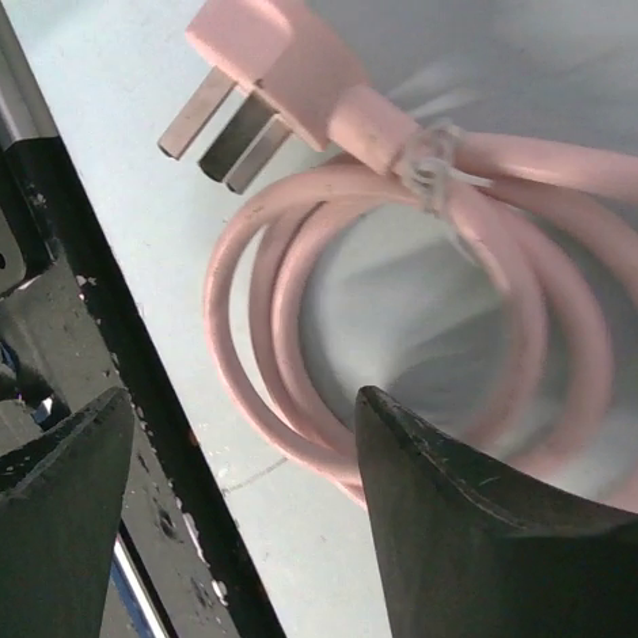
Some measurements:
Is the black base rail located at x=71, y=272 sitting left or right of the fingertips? Left.
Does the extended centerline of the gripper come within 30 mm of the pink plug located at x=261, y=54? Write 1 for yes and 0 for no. 0
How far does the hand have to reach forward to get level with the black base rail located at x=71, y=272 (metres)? 0.062 m.
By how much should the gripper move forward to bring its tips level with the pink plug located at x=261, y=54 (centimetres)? 1.9 cm.
